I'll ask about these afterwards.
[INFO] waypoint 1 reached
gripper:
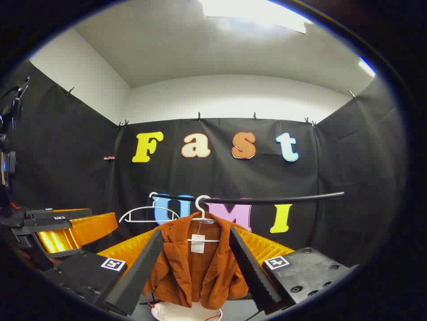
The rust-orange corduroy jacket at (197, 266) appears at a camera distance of 40.0 cm.
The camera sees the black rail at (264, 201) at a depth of 34.1 cm.
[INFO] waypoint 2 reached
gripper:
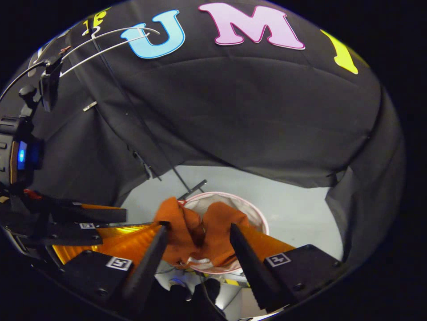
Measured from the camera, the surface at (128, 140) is 93.4 cm away.
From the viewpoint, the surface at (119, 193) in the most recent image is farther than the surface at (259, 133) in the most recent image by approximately 36.8 cm.
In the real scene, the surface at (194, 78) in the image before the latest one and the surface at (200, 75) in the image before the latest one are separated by 13.5 cm, point to point.
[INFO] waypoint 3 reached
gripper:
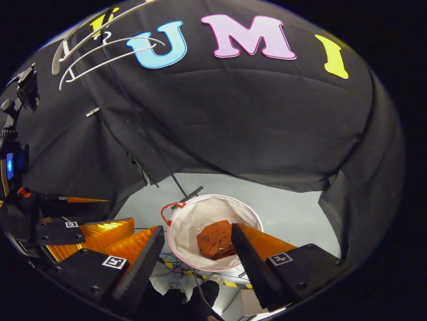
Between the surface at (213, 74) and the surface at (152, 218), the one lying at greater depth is the surface at (152, 218).
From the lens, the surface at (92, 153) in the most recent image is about 74.0 cm away.
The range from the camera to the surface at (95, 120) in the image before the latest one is 68.6 cm.
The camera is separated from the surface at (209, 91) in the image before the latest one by 58.9 cm.
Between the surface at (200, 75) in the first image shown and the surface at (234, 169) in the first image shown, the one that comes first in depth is the surface at (234, 169) in the first image shown.
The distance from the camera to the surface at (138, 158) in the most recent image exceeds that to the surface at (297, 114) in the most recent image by 49.6 cm.
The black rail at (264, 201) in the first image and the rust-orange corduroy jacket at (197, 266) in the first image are 39.7 cm apart.
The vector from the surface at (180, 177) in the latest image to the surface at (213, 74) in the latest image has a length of 97.0 cm.
